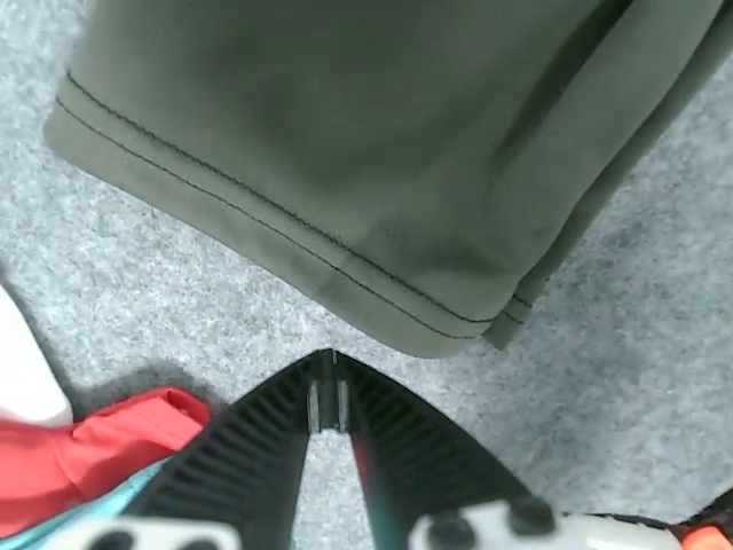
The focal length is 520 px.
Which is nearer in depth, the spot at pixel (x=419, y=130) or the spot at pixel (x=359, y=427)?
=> spot at pixel (x=359, y=427)
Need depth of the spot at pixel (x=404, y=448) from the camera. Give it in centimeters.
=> 9.4
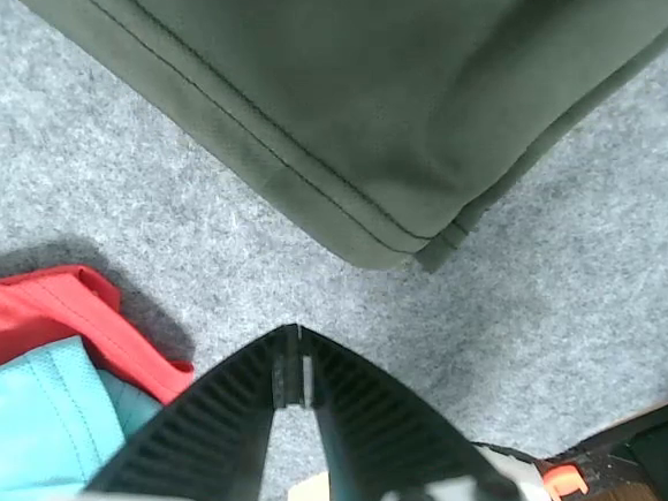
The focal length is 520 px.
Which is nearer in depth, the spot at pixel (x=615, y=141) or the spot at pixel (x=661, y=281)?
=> spot at pixel (x=615, y=141)
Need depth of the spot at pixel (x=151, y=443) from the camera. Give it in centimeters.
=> 8.5
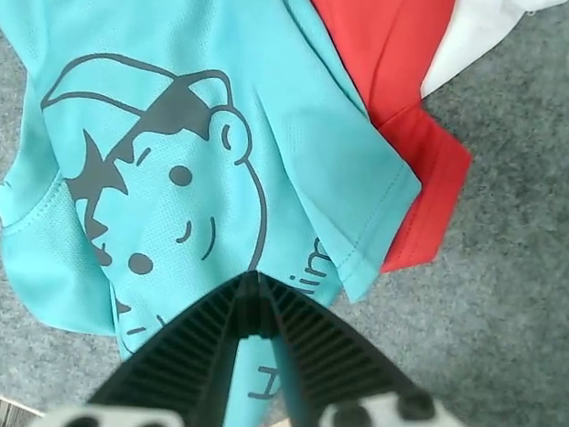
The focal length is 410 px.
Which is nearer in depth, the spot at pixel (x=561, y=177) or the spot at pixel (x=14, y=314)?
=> spot at pixel (x=561, y=177)
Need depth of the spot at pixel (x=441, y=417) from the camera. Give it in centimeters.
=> 7.2
